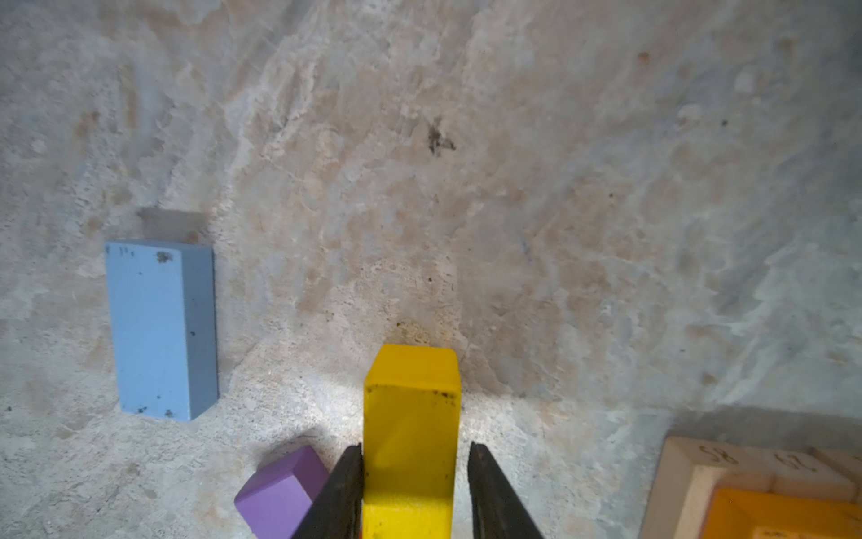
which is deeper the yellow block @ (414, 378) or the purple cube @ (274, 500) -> The purple cube.
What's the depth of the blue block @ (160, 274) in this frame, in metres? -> 0.102 m.
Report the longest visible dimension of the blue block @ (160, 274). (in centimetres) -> 6.1 cm.
